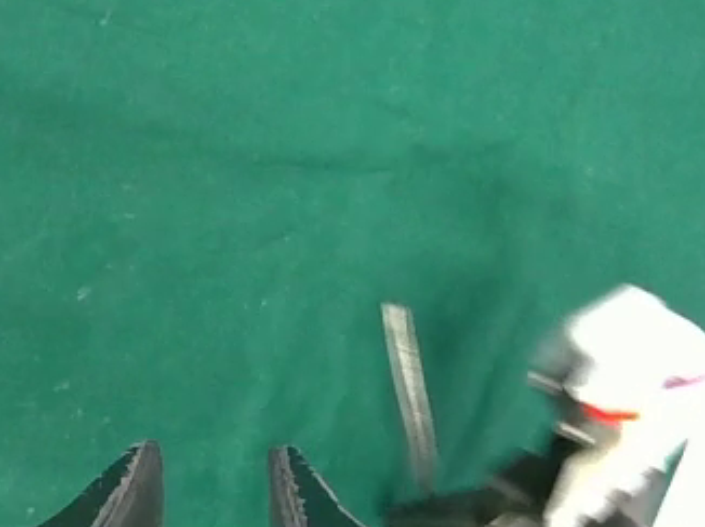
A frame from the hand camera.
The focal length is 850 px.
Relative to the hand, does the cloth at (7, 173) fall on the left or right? left
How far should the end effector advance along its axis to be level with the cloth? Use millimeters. 153 millimetres
